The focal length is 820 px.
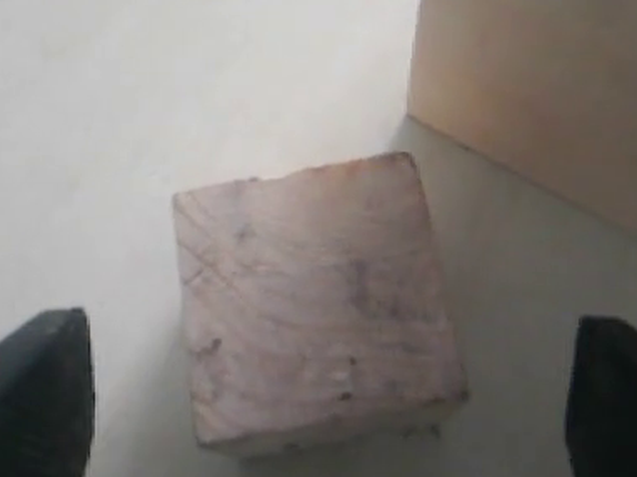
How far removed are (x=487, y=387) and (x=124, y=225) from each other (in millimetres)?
78

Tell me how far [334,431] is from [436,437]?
0.107 feet

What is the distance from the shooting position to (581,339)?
117mm

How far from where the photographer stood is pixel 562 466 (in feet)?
0.498

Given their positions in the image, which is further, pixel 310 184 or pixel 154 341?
pixel 154 341

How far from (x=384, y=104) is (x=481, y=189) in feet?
0.091

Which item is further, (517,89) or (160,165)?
(160,165)

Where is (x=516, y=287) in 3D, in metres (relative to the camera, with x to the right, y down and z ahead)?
(0.039, 0.009, 0.162)

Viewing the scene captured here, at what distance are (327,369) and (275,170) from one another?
6.3 cm

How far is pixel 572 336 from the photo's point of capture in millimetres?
159

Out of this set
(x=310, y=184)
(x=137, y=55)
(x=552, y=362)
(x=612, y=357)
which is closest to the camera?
(x=612, y=357)

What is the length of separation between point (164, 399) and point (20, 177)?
56 millimetres

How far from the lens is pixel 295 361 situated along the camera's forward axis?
118mm

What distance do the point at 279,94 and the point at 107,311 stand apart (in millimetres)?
57

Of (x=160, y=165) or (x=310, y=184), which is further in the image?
(x=160, y=165)

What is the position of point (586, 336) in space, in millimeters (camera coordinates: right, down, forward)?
(37, 13, 115)

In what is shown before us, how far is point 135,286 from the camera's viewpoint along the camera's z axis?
16.5 cm

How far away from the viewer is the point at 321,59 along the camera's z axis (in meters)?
0.179

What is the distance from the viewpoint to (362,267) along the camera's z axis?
122 millimetres

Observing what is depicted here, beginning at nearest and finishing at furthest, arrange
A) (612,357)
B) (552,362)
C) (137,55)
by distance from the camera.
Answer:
(612,357) → (552,362) → (137,55)

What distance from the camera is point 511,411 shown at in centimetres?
15.5

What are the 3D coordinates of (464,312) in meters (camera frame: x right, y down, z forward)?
(0.028, 0.014, 0.161)

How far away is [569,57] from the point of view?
0.125 m
